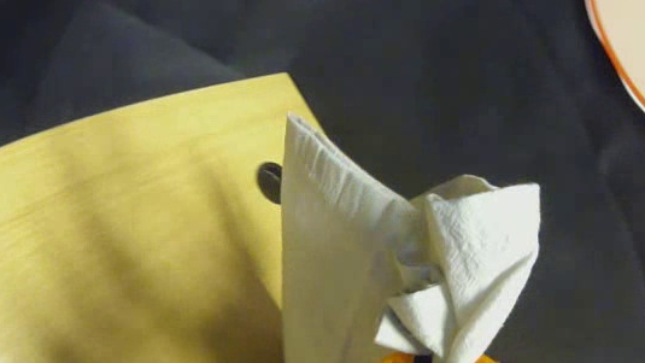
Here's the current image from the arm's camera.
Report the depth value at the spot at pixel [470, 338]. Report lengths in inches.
It's 4.2 in away.
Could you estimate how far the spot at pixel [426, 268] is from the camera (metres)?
It's about 0.121 m away.
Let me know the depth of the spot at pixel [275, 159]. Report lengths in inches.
Roughly 19.8 in from the viewpoint.
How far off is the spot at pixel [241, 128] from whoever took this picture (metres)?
Its depth is about 0.477 m.
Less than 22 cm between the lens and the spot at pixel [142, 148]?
no
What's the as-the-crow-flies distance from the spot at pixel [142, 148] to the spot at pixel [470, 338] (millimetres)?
About 346 mm apart.
